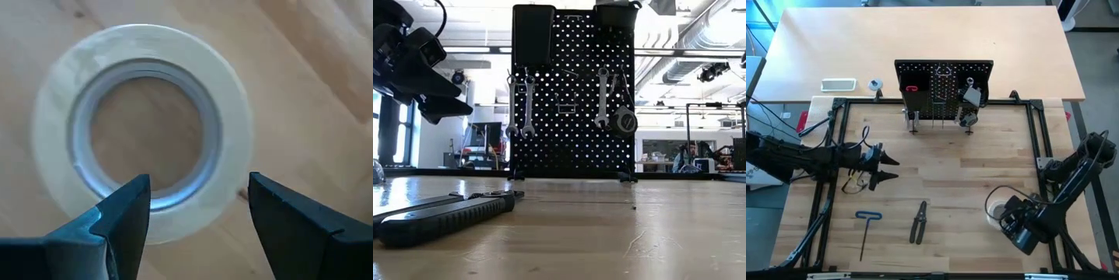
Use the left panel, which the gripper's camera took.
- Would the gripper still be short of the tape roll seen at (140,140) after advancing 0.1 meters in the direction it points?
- no
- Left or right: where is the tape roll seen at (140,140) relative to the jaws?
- left
